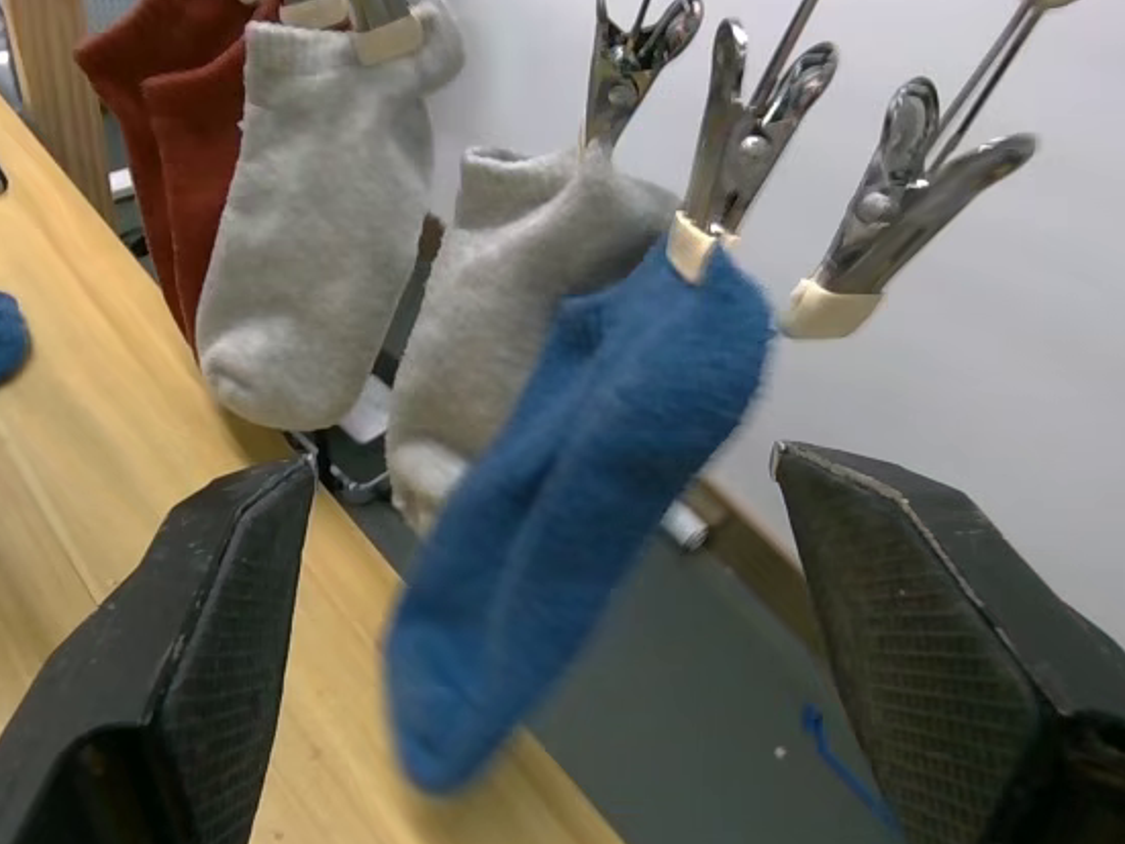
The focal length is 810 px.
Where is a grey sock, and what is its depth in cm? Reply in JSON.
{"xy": [313, 258], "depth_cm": 29.7}
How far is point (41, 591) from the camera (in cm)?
31.4
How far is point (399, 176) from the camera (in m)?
0.29
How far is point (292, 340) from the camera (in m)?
0.32
